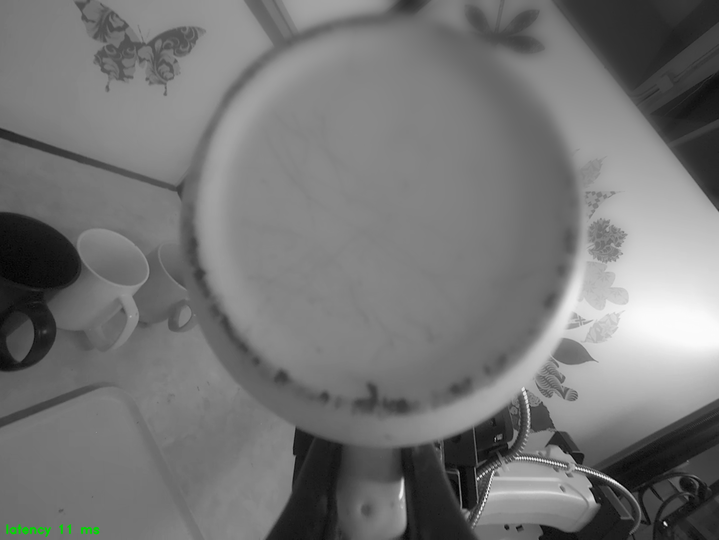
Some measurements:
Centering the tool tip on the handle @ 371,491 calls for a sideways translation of 0.1 centimetres right.
